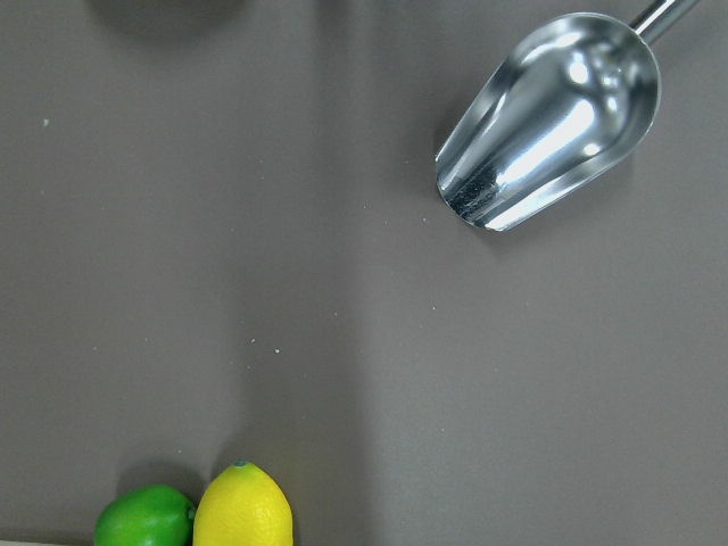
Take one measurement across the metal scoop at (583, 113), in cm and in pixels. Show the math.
True size ≈ 9.8 cm
Edges: (516, 46), (626, 156)
Size in the image = √((626 − 516)² + (156 − 46)²) = 156 px
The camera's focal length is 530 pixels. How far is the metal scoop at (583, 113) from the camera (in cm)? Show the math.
Distance from the camera = focal length × true size / size in the image = 530 × 9.8 / 156 = 33.3 cm
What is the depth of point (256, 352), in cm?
38.5
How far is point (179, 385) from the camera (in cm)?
39.2
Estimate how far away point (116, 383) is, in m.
0.397
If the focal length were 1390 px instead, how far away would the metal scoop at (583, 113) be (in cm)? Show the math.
Distance from the camera = focal length × true size / size in the image = 1390 × 9.8 / 156 = 87.3 cm
